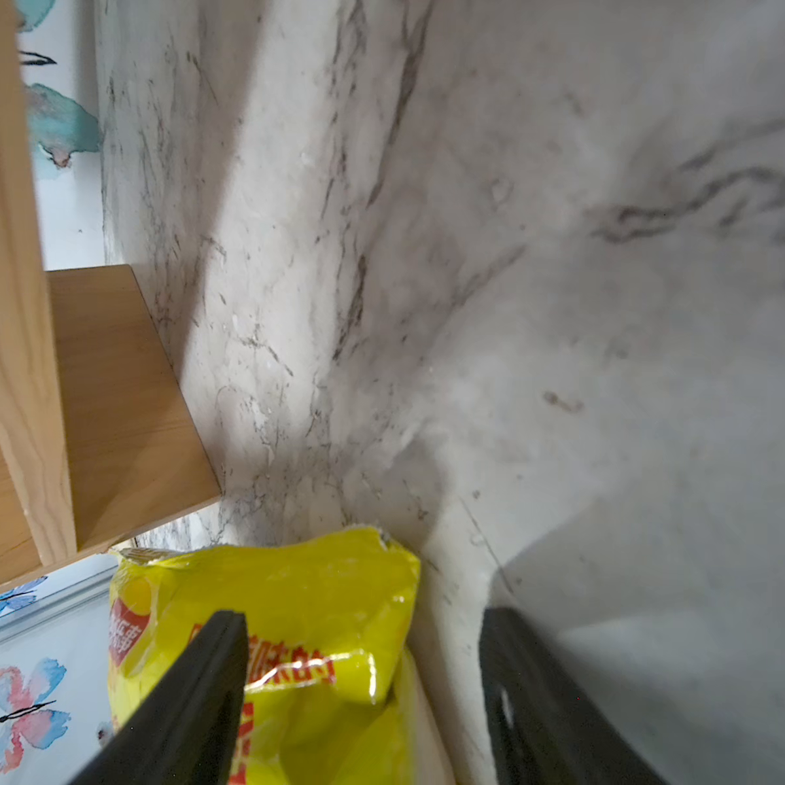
Robot: what's my move to the yellow bag at (324, 595) in my own frame, on all axes? No need to be exact.
Left by 1 cm; up by 0 cm; forward by 1 cm.

